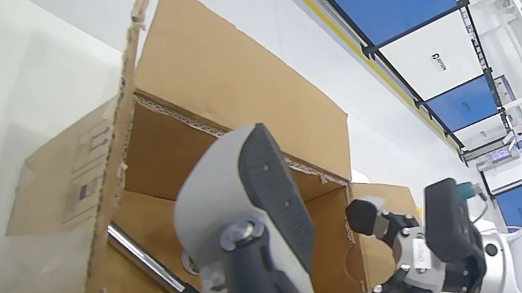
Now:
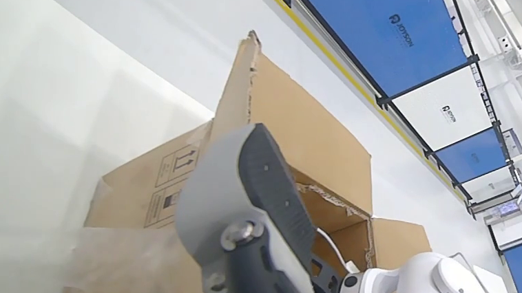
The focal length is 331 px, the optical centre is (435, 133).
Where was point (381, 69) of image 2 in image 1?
[365, 16]
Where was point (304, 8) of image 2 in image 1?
out of view
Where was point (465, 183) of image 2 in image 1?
[457, 132]
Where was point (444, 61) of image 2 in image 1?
[432, 5]
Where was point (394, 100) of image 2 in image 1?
[381, 48]
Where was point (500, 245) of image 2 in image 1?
[492, 190]
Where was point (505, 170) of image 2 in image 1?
[496, 117]
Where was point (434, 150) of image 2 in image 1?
[425, 100]
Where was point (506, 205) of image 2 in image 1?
[498, 151]
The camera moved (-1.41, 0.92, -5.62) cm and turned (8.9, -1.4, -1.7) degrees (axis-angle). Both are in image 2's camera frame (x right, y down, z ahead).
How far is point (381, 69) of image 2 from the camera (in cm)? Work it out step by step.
Same point in image 1: (365, 16)
Lens distortion: small
Without the rotation = (365, 16) rotated by (-8.9, 1.4, 1.7) degrees = (379, 70)
Parallax in x = 379 - 381 = -2 px, too small to triangulate
Depth ≈ 316.1 cm
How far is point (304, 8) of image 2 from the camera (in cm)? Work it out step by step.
Same point in image 1: out of view, so can't triangulate
Depth ≈ 250.9 cm
